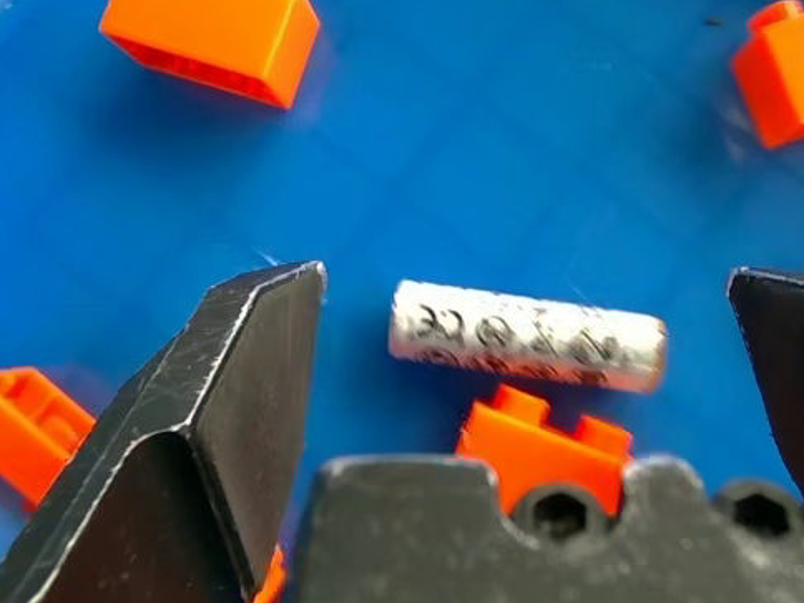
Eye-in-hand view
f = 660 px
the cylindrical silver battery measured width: 0.016 m
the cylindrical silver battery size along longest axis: 0.054 m
